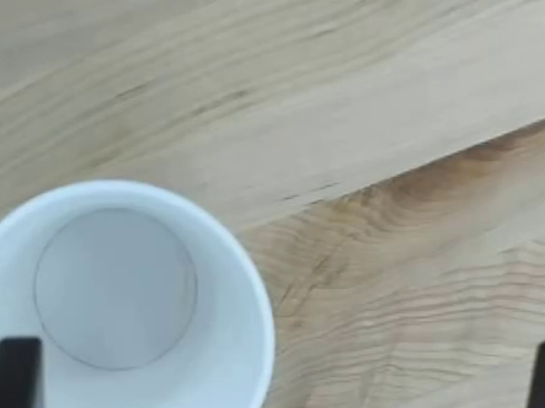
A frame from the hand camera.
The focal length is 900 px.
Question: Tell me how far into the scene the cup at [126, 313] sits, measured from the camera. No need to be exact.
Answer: Close to 333 millimetres.

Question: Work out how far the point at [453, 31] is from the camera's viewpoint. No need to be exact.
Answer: The camera is 355 millimetres from the point at [453, 31].

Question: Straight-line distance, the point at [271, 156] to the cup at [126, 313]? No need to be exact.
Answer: approx 81 millimetres

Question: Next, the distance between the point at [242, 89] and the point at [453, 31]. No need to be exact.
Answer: Just about 80 millimetres.

